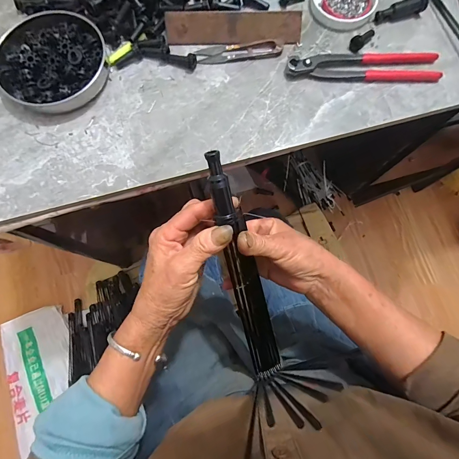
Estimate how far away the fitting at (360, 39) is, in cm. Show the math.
Opposite edges: (349, 50), (372, 29)
True span parallel to the image plane ≈ 4.2 cm
Span in the image = sqrt((372 - 349)^2 + (50 - 29)^2) = 31 px
Focal length ≈ 300 px
Depth = focal length * true span / span in the image = 300 * 4.2 / 31 = 40.6 cm
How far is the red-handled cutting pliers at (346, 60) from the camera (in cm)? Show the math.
Opposite edges: (287, 63), (432, 63)
True span parallel to the image plane ≈ 19.0 cm
Span in the image = 432 - 287 = 145 px
Depth = focal length * true span / span in the image = 300 * 19.0 / 145 = 39.3 cm
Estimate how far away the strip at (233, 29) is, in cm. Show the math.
Opposite edges: (165, 27), (301, 27)
True span parallel to the image plane ≈ 18.2 cm
Span in the image = 301 - 165 = 136 px
Depth = focal length * true span / span in the image = 300 * 18.2 / 136 = 40.1 cm
